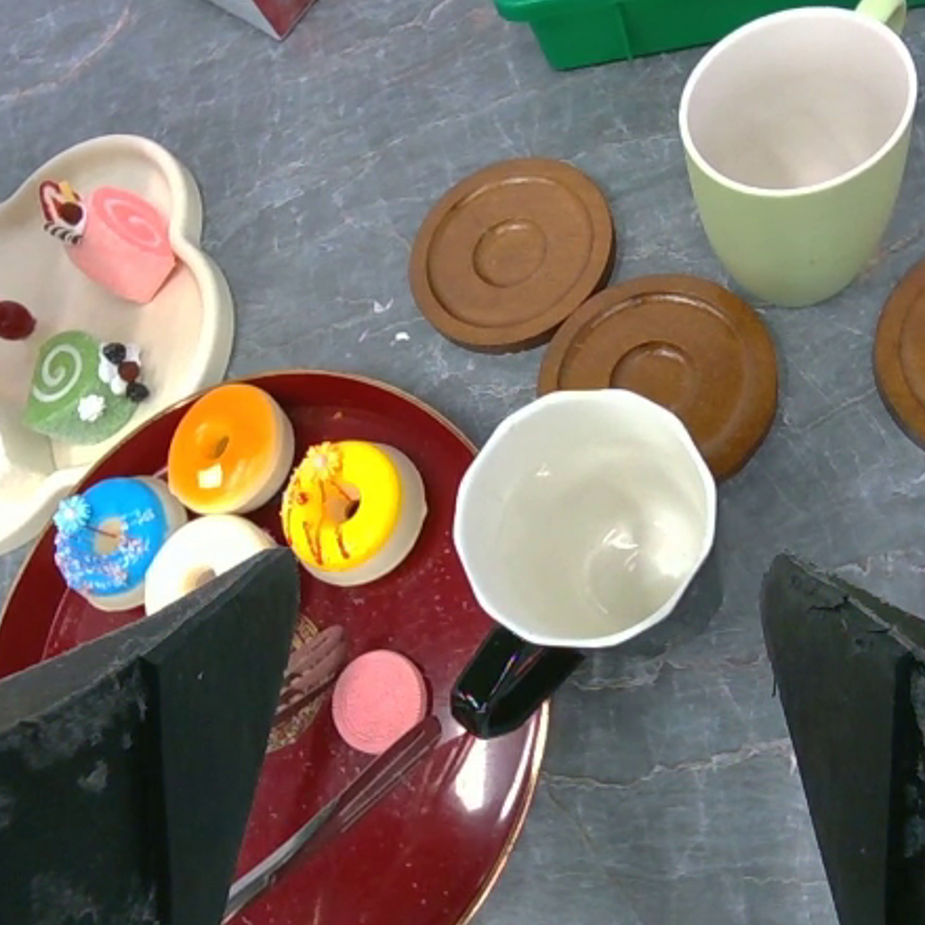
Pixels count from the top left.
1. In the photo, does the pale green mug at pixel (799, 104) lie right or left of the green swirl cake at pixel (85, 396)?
right
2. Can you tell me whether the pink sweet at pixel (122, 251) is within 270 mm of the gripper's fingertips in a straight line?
no
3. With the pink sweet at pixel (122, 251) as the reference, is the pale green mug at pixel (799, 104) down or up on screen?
up
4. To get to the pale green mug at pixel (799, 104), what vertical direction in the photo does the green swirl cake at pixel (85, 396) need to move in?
up
